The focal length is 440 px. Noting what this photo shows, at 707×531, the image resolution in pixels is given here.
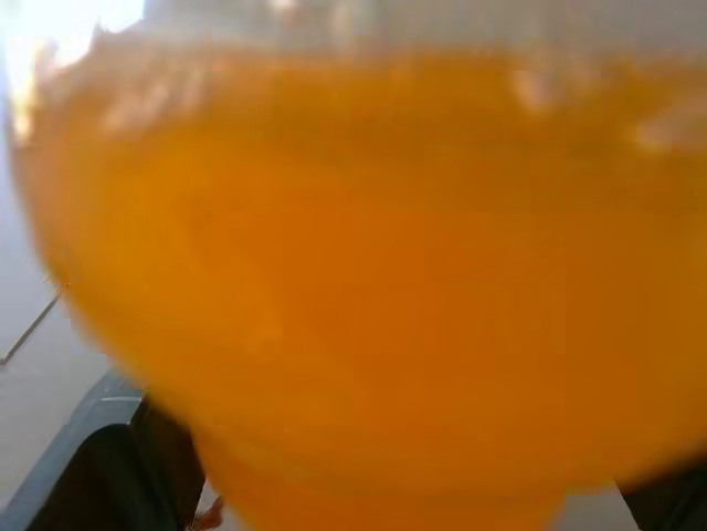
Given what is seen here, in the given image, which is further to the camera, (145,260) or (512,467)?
(145,260)

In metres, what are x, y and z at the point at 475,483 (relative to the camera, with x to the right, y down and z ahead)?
(0.018, 0.031, 0.062)

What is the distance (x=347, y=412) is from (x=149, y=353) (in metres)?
0.050

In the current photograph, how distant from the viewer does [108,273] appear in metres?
0.114

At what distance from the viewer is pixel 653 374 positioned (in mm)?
81

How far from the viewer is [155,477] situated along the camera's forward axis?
0.059m

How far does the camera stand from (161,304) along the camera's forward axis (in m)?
0.104

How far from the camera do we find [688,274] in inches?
3.78

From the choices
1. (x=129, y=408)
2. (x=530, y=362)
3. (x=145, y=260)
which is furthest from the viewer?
(x=145, y=260)

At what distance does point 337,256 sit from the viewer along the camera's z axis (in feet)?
0.337

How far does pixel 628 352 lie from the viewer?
0.085 m

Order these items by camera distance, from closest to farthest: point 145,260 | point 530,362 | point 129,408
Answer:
1. point 129,408
2. point 530,362
3. point 145,260

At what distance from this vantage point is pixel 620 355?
8.4cm

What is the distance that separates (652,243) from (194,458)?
10.6 cm

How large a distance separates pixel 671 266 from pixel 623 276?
11 mm

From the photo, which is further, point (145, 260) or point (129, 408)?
point (145, 260)

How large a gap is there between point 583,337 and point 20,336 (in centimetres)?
17.0

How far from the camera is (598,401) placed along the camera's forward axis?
76 mm

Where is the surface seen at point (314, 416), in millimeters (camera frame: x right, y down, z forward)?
(-7, 26, 74)

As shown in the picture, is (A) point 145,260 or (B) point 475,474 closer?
(B) point 475,474

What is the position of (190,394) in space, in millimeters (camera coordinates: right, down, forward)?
(-32, 25, 85)
